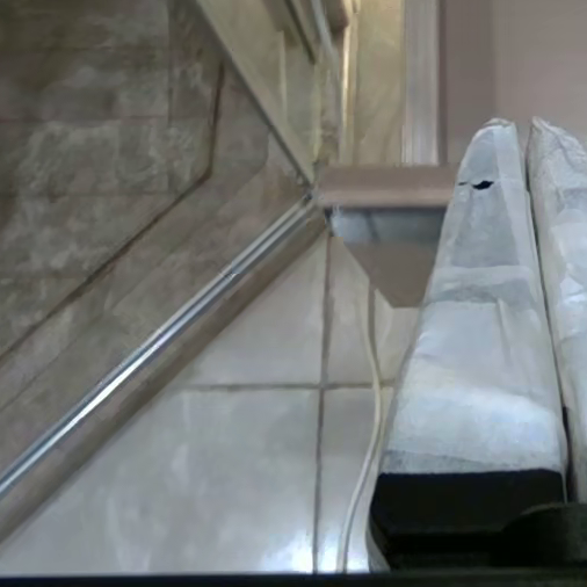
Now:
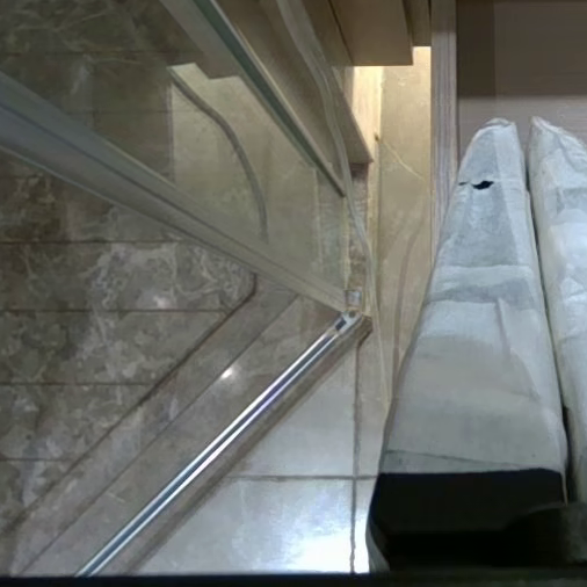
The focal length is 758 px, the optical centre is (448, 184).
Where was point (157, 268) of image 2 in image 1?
[97, 147]
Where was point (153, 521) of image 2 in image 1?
[75, 430]
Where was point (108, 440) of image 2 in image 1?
[28, 343]
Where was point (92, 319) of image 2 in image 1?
[17, 204]
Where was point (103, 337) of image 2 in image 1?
[30, 223]
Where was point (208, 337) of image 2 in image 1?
[153, 222]
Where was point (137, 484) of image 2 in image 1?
[58, 387]
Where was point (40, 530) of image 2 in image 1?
out of view
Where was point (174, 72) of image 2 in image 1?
out of view
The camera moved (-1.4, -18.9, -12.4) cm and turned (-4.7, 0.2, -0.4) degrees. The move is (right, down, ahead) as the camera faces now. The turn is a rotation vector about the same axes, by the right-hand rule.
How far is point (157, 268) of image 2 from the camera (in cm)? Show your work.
In image 1: (97, 147)
Lens distortion: small
Without the rotation = (97, 147) rotated by (4.7, -0.2, 0.4) degrees = (92, 82)
Parallax in y = 82 − 268 = -186 px
Pixels from centre = 82 − 184 = -102 px
Depth = (focal length × move down − pixels from centre × move ahead) ÷ parallax = (758 × (-18.9) − (-102) × (-12.4)) ÷ (-186) = (-14326.2 − 1264.8) ÷ (-186) = -15591 ÷ (-186) = 83.8 cm
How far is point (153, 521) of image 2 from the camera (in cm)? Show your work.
In image 1: (75, 430)
Lens distortion: small
Without the rotation = (75, 430) rotated by (4.7, -0.2, 0.4) degrees = (79, 361)
Parallax in y = 361 − 521 = -160 px
Pixels from centre = 361 − 184 = 177 px
Depth = (focal length × move down − pixels from centre × move ahead) ÷ parallax = (758 × (-18.9) − 177 × (-12.4)) ÷ (-160) = (-14326.2 − (-2194.8)) ÷ (-160) = -12131.4 ÷ (-160) = 75.8 cm
